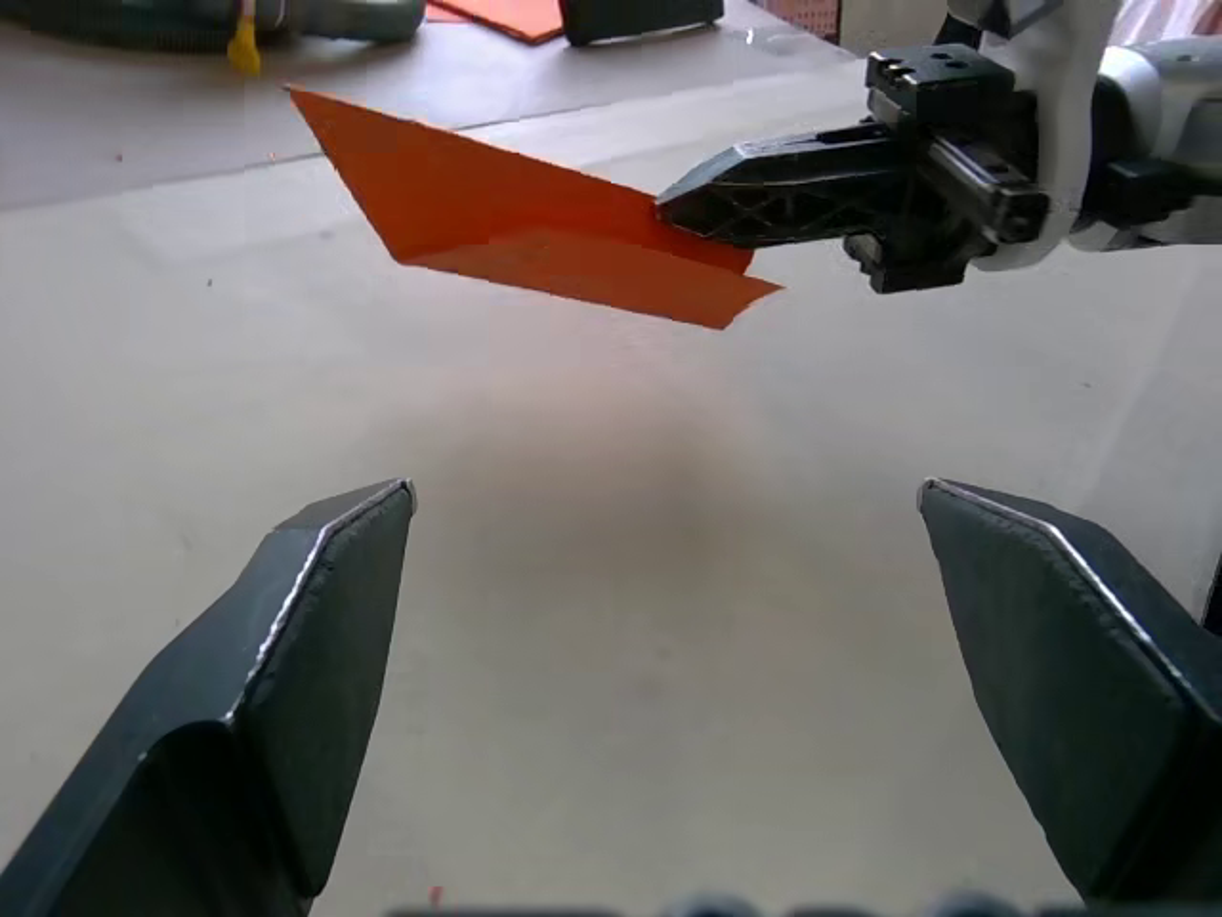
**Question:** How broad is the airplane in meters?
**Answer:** 0.036

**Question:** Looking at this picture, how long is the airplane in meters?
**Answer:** 0.129

